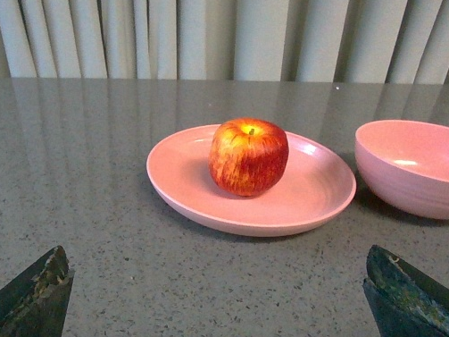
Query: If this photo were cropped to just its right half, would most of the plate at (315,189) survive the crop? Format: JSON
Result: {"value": "yes"}
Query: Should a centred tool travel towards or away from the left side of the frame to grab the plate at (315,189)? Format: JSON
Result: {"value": "away from"}
